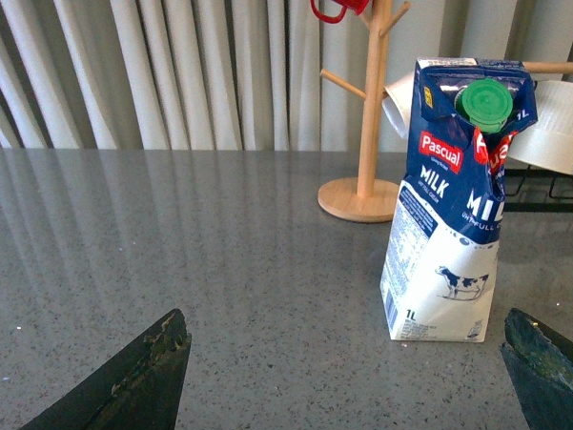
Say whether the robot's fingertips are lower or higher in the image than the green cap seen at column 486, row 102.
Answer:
lower
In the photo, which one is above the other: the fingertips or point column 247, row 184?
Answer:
point column 247, row 184
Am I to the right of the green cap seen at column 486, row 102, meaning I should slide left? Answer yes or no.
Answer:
no
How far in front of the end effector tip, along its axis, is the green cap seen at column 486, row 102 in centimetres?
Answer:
15.5
